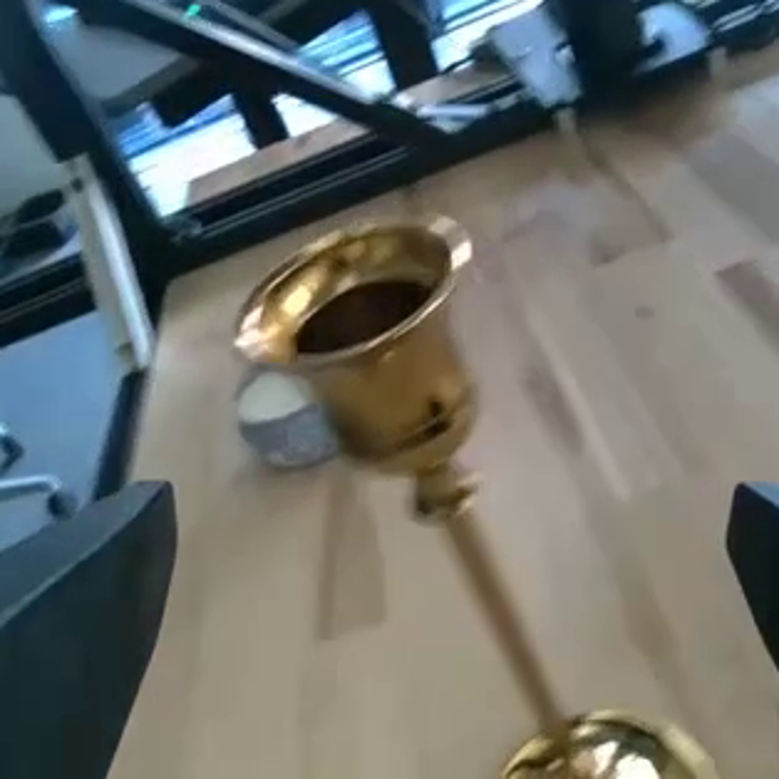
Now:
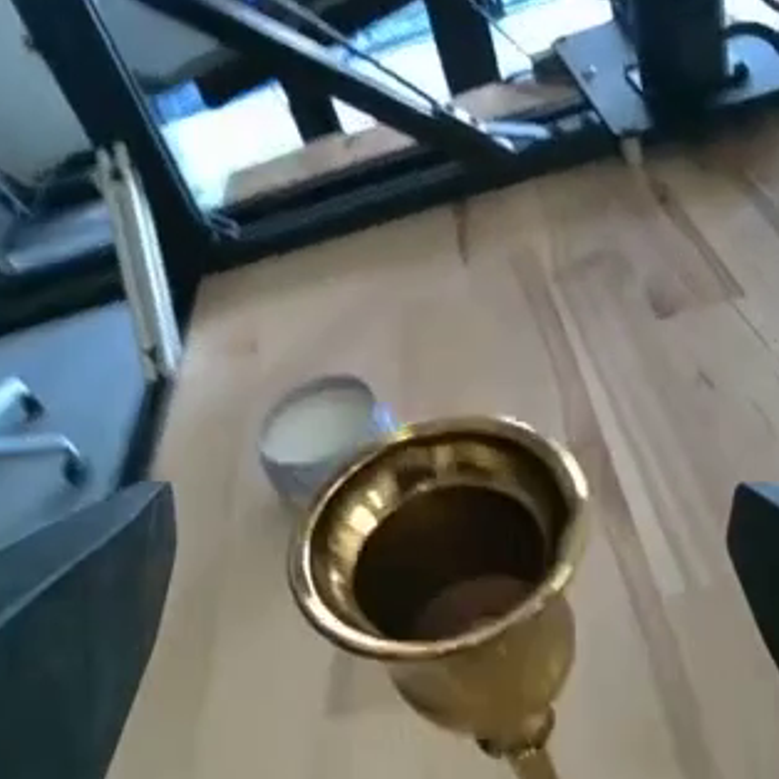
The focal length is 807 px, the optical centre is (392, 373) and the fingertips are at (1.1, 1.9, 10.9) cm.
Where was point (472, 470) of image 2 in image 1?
[384, 262]
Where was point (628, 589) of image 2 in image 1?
[582, 501]
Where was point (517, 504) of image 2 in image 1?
[416, 285]
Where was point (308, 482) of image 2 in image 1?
[284, 434]
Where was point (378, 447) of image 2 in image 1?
[309, 254]
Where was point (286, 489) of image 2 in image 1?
[265, 448]
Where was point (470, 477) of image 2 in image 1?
[384, 272]
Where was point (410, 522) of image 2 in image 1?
[340, 320]
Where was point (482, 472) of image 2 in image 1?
[391, 262]
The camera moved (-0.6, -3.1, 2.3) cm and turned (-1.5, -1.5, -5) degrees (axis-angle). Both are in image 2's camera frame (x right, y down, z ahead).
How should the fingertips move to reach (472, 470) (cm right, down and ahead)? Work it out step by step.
In image 1: (384, 262)
Lens distortion: small
With the camera's turn undone = (384, 262) rotated by (1.5, 1.5, 5) degrees = (416, 241)
Shift in y = 241 - 470 = -229 px
Pixels from centre = 241 - 373 = -132 px
Depth = (focal length · move down - pixels from centre · move ahead) / shift = (807 · (-3.1) - (-132) · 2.3) / (-229) = (-2501.7 - (-303.6)) / (-229) = -2198.1 / (-229) = 9.6 cm
Right of the camera = (x - centre x) · depth / focal length = (472 - 392) · 9.6 / 807 = 1.0 cm
Down from the camera = (y - centre y) · depth / focal length = (470 - 373) · 9.6 / 807 = 1.2 cm
From the fingertips = (right, down, depth) - fingertips = (1.0, 1.2, 9.6) - (1.1, 1.9, 10.9) = (-0.1, -0.7, -1.3) cm
Is that point where the fingertips would close? maybe
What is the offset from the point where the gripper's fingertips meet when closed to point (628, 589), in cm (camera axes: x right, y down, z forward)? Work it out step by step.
In image 1: (582, 501)
Lens distortion: small
With the camera's turn undone = (582, 501) rotated by (1.5, 1.5, 5) degrees = (593, 497)
Shift in y = 497 - 589 = -92 px
Pixels from centre = 497 - 373 = 124 px
Depth = (focal length · move down - pixels from centre · move ahead) / shift = (807 · (-3.1) - 124 · 2.3) / (-92) = (-2501.7 - 285.2) / (-92) = -2786.9 / (-92) = 30.3 cm
Right of the camera = (x - centre x) · depth / focal length = (628 - 392) · 30.3 / 807 = 8.9 cm
Down from the camera = (y - centre y) · depth / focal length = (589 - 373) · 30.3 / 807 = 8.1 cm
From the fingertips = (right, down, depth) - fingertips = (8.9, 8.1, 30.3) - (1.1, 1.9, 10.9) = (7.8, 6.2, 19.4) cm
Is that point where the fingertips would close? no
